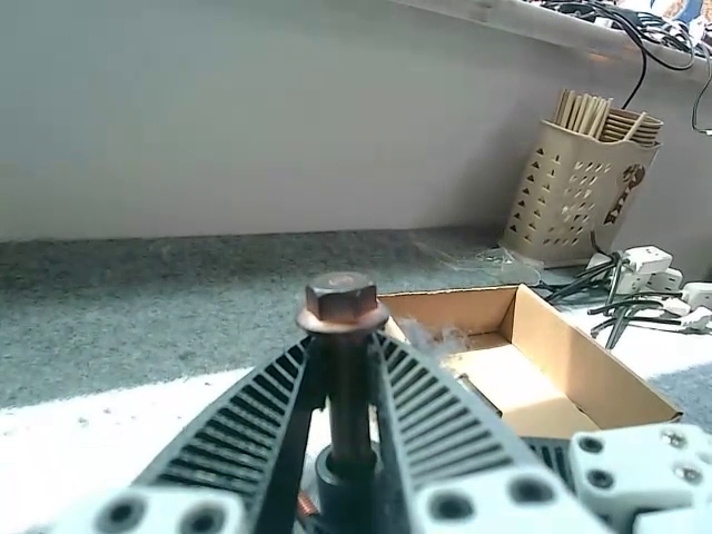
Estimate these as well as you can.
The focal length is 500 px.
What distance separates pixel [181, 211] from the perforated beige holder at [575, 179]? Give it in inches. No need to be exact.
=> about 16 inches
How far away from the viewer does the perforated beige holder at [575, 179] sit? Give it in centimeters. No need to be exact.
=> about 53 centimeters
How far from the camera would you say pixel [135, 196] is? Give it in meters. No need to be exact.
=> about 0.44 meters
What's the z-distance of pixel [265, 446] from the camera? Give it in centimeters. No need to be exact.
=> about 9 centimeters
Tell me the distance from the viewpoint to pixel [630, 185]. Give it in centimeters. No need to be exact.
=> about 57 centimeters
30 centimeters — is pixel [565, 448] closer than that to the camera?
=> yes
